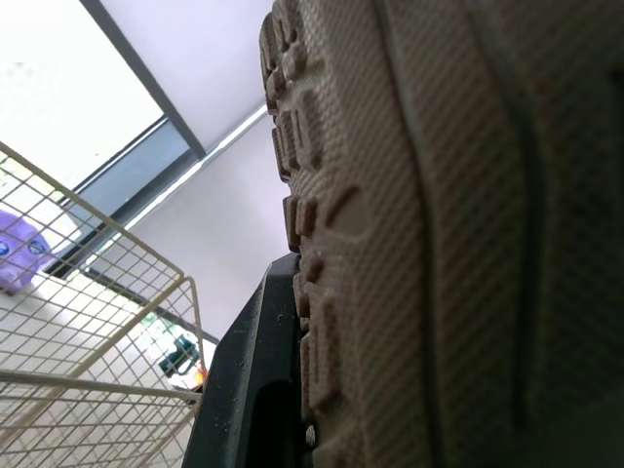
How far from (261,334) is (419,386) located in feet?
0.097

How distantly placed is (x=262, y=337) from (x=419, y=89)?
0.051 m

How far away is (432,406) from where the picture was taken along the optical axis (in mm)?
62

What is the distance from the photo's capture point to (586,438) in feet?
0.182

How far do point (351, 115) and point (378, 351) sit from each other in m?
0.041

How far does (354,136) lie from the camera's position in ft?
0.219

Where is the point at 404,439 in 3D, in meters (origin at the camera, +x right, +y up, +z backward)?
(0.015, -0.035, -0.064)

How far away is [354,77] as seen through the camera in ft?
0.216

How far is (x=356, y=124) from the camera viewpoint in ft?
0.218

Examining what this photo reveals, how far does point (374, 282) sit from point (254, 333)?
0.026 m

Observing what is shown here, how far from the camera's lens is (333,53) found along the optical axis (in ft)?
0.222

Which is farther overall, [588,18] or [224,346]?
[224,346]

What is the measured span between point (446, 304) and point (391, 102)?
0.033m

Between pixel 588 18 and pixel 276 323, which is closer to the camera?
pixel 588 18

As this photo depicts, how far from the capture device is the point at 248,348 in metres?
0.072

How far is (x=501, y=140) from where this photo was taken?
2.20 inches

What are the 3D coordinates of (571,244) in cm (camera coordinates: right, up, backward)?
(3.7, -0.2, -5.5)

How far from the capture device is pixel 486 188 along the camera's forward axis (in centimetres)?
5.7

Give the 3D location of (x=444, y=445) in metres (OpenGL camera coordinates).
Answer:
(0.021, -0.035, -0.062)
